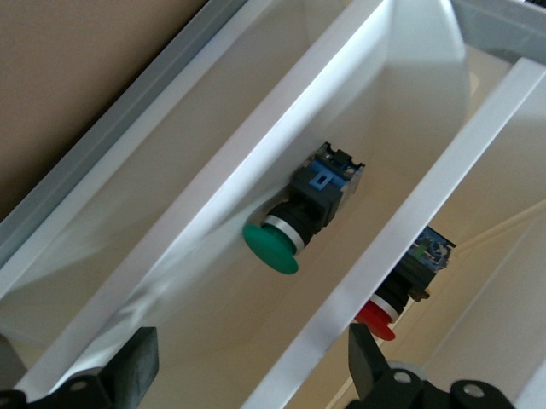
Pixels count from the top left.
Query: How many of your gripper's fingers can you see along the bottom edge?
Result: Two fingers.
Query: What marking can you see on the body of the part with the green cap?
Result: It has a blue patch on its otherwise black body.
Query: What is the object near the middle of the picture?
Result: It is a push button with a green cap and a black body.
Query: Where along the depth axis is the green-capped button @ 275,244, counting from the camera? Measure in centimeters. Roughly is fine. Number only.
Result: 19
